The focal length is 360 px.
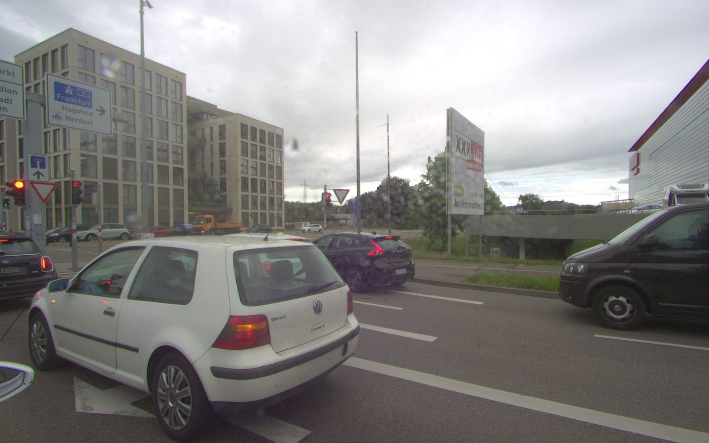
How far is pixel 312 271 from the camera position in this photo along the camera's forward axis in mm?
3692

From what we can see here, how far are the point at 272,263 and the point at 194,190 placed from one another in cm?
7445

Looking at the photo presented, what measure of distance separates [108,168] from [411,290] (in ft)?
189

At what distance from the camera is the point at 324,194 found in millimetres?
17811

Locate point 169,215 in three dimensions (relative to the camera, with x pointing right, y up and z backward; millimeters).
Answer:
(-31034, 2110, -60573)

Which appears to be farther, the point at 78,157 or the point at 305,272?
the point at 78,157

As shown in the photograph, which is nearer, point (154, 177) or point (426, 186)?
point (426, 186)

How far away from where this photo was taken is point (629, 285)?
5.83 meters

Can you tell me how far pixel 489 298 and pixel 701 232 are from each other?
3.88 meters

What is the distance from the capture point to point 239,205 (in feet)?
243

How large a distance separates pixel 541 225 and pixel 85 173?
58.9 metres

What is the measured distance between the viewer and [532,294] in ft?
27.9

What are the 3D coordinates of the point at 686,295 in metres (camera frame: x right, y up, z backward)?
(4.70, -0.92, -5.15)

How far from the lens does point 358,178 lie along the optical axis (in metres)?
19.5

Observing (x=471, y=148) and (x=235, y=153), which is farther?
(x=235, y=153)

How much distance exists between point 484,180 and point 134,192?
2166 inches

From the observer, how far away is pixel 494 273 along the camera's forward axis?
1082 cm

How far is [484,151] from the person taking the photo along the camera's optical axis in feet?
62.2

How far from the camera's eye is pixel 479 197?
718 inches

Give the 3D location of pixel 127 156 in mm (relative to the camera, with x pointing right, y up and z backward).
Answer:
(-34073, 10386, -54433)

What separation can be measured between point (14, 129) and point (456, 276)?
7728 centimetres

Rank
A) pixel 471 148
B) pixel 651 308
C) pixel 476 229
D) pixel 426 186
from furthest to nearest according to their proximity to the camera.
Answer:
pixel 426 186
pixel 476 229
pixel 471 148
pixel 651 308

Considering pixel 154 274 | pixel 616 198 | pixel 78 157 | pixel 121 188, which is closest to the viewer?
pixel 154 274
